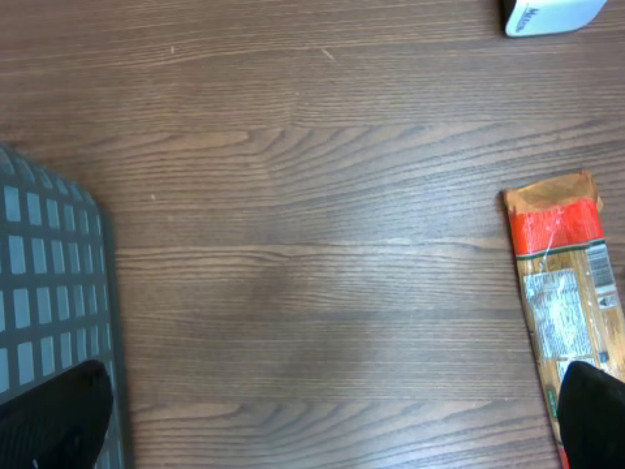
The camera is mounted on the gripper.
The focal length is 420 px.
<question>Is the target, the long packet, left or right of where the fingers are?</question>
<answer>Right</answer>
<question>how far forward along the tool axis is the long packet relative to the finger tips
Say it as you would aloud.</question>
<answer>Twenty-six centimetres</answer>
